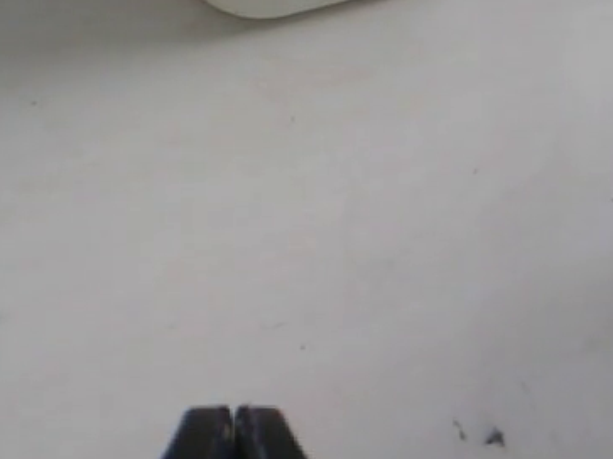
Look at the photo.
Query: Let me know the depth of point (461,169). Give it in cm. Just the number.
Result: 39.2
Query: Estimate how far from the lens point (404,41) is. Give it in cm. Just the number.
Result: 42.3
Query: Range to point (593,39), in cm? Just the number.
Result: 42.4
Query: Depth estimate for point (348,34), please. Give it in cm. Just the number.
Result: 42.5
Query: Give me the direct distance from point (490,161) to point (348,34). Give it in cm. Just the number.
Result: 9.7
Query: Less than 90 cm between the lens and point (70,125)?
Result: yes
